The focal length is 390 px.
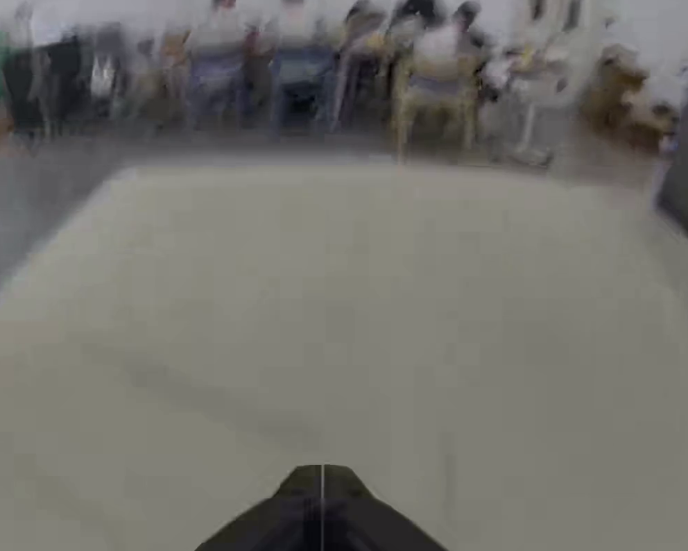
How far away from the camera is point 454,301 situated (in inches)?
29.78

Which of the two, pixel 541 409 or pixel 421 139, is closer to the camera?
pixel 541 409

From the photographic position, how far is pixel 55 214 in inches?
91.79

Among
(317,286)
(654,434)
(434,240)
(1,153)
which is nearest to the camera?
(654,434)

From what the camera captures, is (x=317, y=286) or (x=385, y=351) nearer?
(x=385, y=351)

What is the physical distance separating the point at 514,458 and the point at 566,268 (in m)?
0.552

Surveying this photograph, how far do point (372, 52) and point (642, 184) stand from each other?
2.806 metres

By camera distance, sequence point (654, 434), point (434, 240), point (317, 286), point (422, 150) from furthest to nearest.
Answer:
1. point (422, 150)
2. point (434, 240)
3. point (317, 286)
4. point (654, 434)

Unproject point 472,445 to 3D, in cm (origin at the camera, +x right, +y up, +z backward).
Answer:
(18.3, -23.5, -50.1)

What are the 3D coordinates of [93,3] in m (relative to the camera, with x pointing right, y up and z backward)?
(-3.792, 4.333, -4.352)

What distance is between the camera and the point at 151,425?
1.682 ft

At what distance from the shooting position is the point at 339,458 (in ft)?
1.594

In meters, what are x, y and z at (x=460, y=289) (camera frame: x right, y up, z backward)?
(0.240, -0.027, -0.786)

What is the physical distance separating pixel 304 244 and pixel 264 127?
2.789 m

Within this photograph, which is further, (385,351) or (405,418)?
(385,351)

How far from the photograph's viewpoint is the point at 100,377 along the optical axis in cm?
57.7

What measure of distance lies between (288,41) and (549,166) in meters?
2.389

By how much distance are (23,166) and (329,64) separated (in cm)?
369.6

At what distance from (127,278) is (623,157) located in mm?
4954

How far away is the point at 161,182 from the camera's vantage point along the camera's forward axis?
1284 mm

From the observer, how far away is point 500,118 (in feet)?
11.851

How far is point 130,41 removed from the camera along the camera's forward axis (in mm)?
4813

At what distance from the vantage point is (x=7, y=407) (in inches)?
19.78
